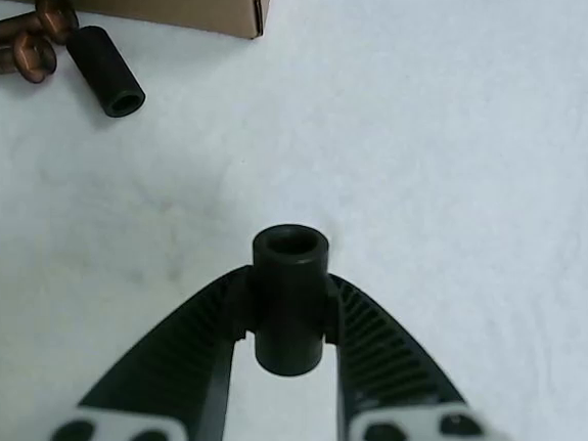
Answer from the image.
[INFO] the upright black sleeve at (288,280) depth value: 118 mm
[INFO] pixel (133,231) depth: 195 mm
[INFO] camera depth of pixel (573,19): 213 mm
